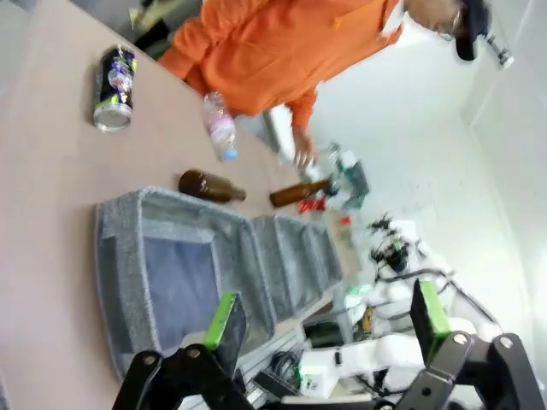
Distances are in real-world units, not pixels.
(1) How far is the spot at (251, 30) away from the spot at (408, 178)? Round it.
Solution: They're about 325 cm apart.
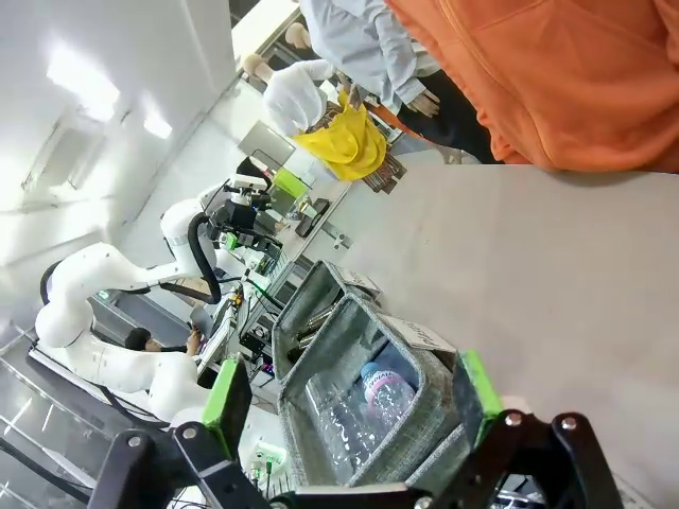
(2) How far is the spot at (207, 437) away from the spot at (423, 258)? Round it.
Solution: They're about 62 cm apart.
